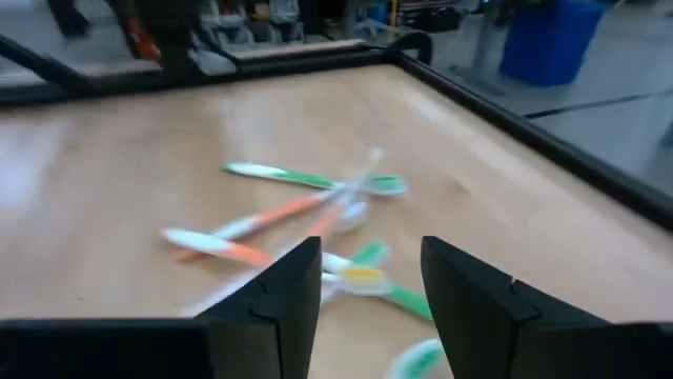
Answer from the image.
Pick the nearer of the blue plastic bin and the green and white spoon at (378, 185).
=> Looking at the blue plastic bin and the green and white spoon at (378, 185), the camera sits closer to the green and white spoon.
